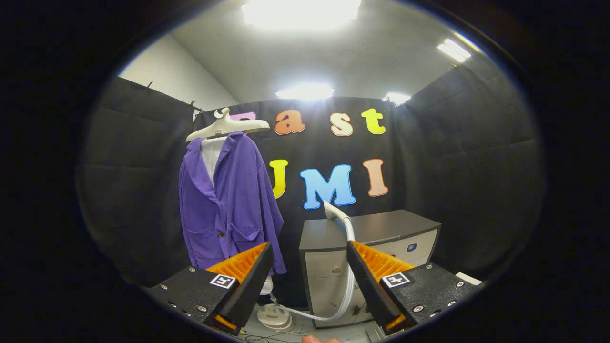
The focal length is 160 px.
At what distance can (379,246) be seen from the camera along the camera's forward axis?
408mm

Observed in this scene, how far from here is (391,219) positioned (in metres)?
0.59

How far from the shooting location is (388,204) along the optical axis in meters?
1.02

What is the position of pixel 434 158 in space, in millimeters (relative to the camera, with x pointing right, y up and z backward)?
(810, 143, -768)

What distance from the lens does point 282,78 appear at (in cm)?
229.4

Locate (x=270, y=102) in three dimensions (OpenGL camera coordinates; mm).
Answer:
(-316, 694, -1090)

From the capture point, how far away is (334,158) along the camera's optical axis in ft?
3.46

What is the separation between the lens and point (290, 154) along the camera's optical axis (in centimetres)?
105.6

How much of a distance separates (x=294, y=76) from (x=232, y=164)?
274.4 centimetres

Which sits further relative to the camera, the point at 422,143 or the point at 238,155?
the point at 422,143

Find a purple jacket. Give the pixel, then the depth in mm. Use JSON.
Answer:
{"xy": [228, 204], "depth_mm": 424}

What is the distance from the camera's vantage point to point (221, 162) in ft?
1.50

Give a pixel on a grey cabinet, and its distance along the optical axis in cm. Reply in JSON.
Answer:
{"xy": [384, 225], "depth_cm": 53.8}

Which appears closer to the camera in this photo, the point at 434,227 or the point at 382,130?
the point at 434,227

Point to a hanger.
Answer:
(228, 126)

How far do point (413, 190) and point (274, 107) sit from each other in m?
1.26

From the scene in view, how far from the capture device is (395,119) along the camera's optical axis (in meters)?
1.09

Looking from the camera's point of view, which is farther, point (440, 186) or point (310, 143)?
point (310, 143)

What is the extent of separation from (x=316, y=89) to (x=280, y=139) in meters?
2.37

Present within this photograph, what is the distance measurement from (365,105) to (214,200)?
1.30 meters
